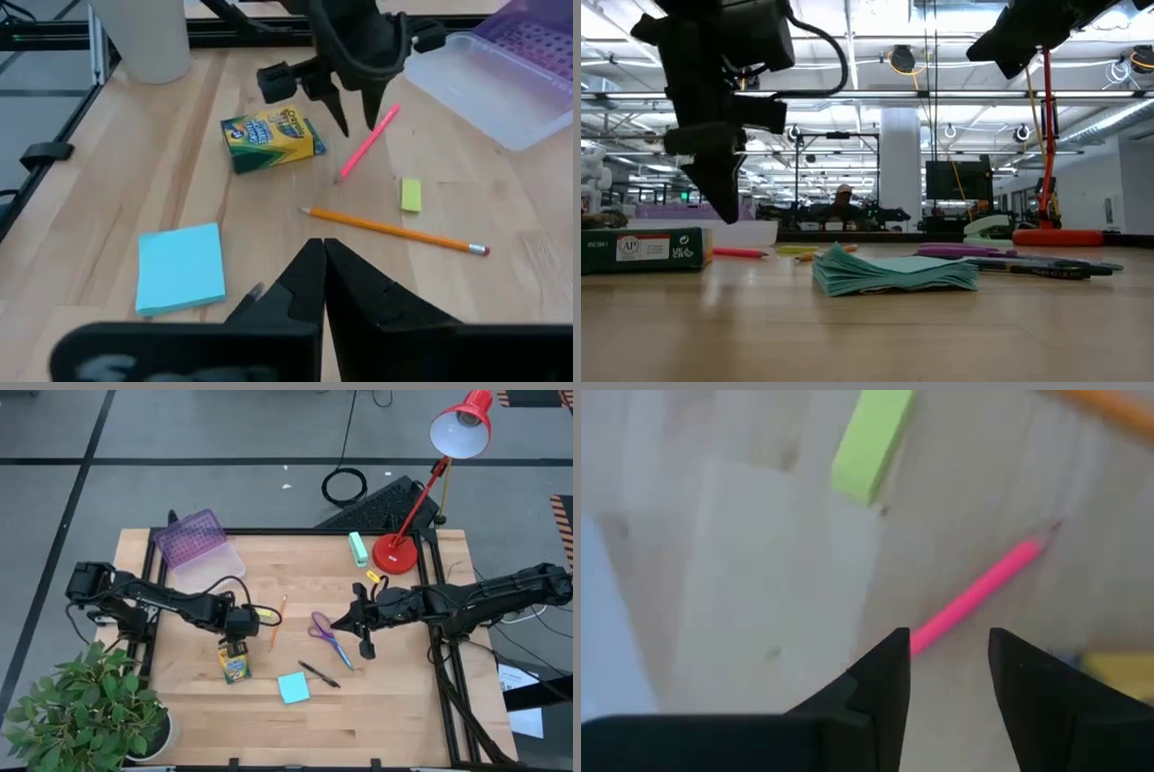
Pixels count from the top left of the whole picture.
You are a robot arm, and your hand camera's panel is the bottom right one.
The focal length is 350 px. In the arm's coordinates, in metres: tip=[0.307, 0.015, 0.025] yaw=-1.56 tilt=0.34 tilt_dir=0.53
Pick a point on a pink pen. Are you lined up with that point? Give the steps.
Pink pen: at (986, 586)
Spot straight below the gripper: (958, 625)
Gap right in the image ≈ 0.011 m
Gap up in the image ≈ 0.017 m
Image right, in the arm's axes = (cos(yaw), sin(yaw)) = (cos(-1.56), sin(-1.56)) = (0.011, -1.000)
Image up, in the arm's axes = (-sin(yaw), cos(yaw)) = (1.000, 0.011)
Move = gap right * image right + gap up * image up = 0.011 * (0.011, -1.000) + 0.017 * (1.000, 0.011) = (0.017, -0.011) m
Goal = tip + move = (0.307, 0.015) + (0.017, -0.011) = (0.324, 0.004) m
Distance to move = sqrt(0.017^2 + (-0.011)^2) = 0.02025 m
Lined up (within 0.02 m)? 0.02025 >= 0.02, so no
